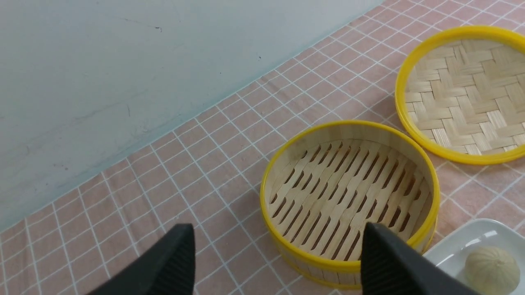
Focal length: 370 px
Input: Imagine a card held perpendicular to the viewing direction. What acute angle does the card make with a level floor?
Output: about 43 deg
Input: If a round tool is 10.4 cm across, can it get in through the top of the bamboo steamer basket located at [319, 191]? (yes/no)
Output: yes
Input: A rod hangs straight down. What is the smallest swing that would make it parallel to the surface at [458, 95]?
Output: about 68 deg
